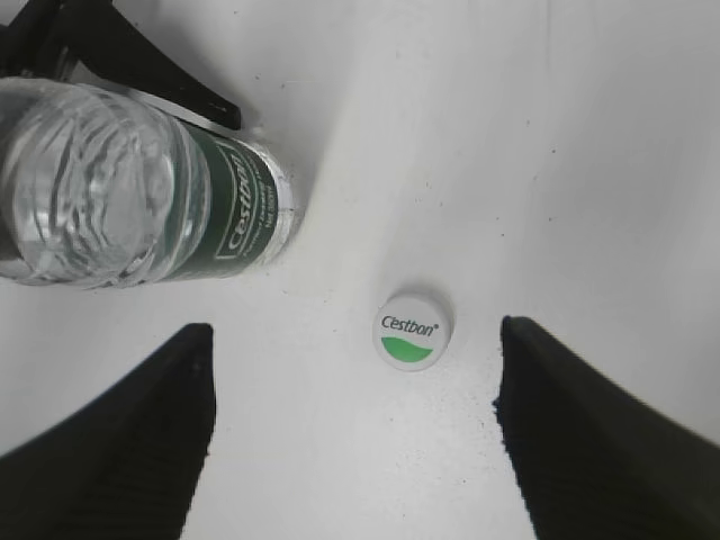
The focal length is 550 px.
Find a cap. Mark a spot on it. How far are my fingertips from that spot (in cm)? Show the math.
Where the fingertips would meet: at (357, 364), depth ~ 12.1 cm
Cap: at (415, 329), depth ~ 22.7 cm
Forward = object depth - fingertip depth = 22.7 - 12.1 = 10.6 cm
Right of the fingertips ~ 2.3 cm
Down from the fingertips ~ 0.7 cm
Straight-line distance = sqrt(forward**2 + right**2 + down**2) = sqrt(10.6**2 + 2.3**2 + 0.7**2) = 10.9 cm
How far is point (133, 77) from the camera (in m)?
0.21
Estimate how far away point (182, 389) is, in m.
0.10
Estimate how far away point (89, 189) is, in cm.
14.2
